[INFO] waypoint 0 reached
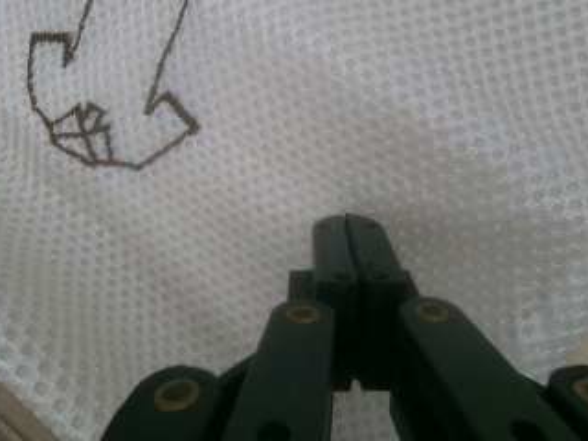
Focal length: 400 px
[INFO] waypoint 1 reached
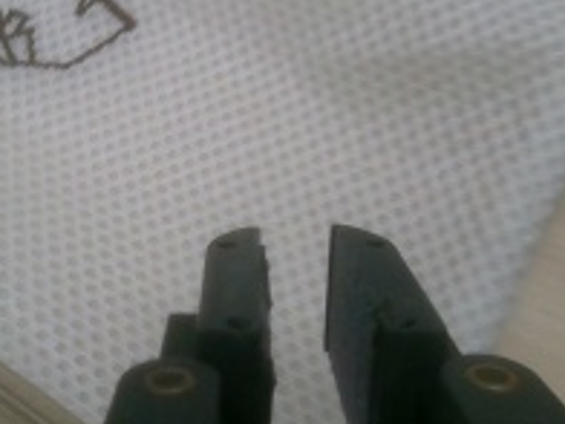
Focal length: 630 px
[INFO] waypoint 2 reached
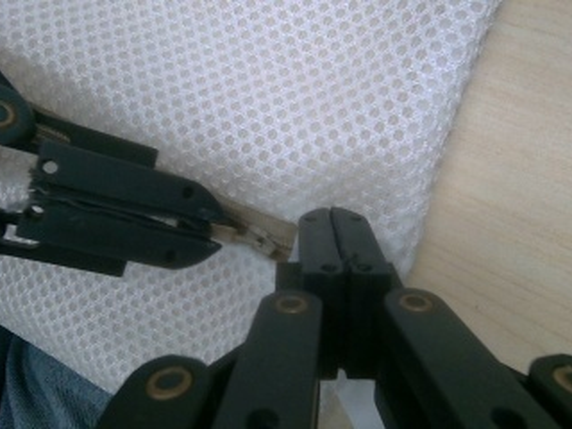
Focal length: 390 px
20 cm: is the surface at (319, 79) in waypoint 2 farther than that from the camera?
no

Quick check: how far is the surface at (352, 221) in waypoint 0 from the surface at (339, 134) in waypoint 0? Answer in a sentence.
I'd say 2.8 cm.

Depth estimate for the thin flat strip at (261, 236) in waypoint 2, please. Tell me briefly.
Maybe 13.1 cm.

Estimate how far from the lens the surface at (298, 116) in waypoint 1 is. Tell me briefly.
Looks like 15.7 cm.

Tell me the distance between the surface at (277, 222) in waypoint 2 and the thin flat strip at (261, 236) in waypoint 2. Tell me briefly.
Looks like 0.7 cm.

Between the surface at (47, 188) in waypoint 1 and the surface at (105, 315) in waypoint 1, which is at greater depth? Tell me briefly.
the surface at (47, 188) in waypoint 1

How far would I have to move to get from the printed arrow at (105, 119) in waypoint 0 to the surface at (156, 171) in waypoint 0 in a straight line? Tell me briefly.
About 2.3 cm, straight-line.

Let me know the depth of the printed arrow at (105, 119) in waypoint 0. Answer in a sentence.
It's roughly 12.7 cm from the lens.

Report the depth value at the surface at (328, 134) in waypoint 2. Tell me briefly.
12.4 cm or so.

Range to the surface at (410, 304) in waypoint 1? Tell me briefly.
Close to 7.8 cm.

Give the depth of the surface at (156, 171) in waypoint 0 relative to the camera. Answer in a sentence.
The surface at (156, 171) in waypoint 0 sits about 12.6 cm away.

